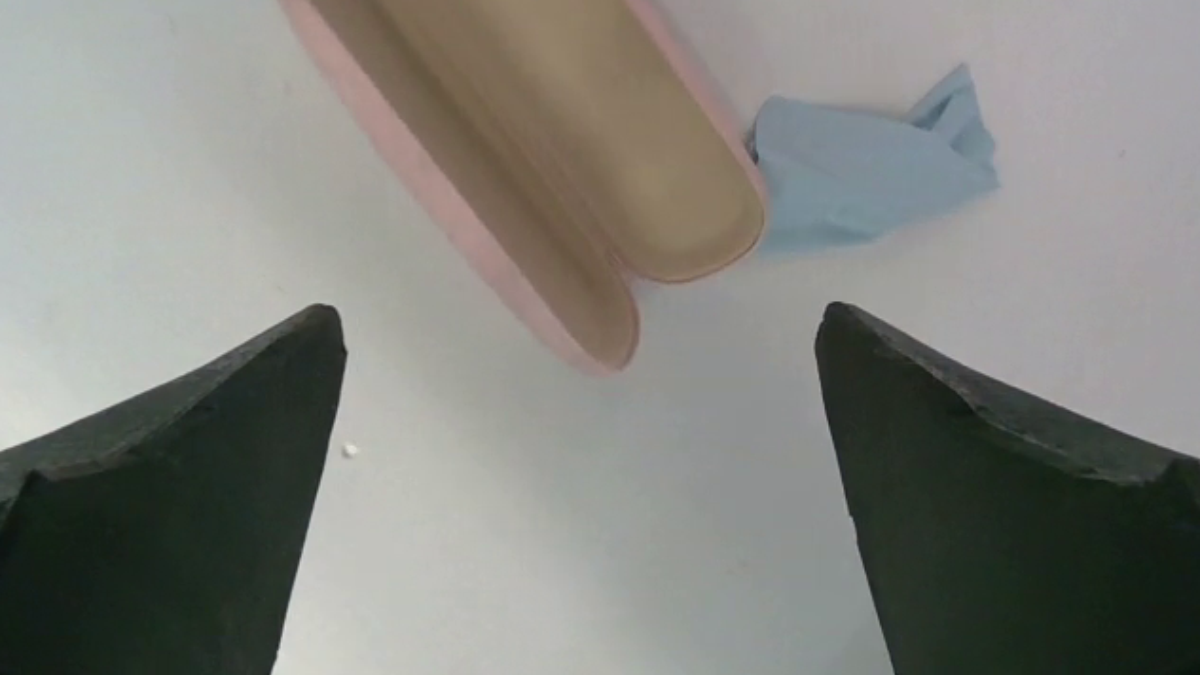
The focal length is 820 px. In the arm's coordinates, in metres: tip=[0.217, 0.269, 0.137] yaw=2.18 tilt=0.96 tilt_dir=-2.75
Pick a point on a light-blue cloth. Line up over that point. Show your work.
Light-blue cloth: at (865, 173)
Going straight down, the gripper lands at: (468, 291)
Error right in the picture ≈ 0.148 m
Error up in the picture ≈ 0.043 m
Picture right, in the arm's axes = (cos(yaw), sin(yaw)) = (cos(2.18), sin(2.18)) = (-0.572, 0.820)
Picture up, in the arm's axes = (-sin(yaw), cos(yaw)) = (-0.820, -0.572)
Move = error right * picture right + error up * picture up = 0.148 * (-0.572, 0.820) + 0.043 * (-0.820, -0.572) = (-0.120, 0.097) m
New position = tip + move = (0.217, 0.269) + (-0.120, 0.097) = (0.097, 0.366) m
Distance to move = sqrt((-0.120)^2 + 0.097^2) = 0.154 m
Lined up already (within 0.02 m)? 0.154 >= 0.02, so no
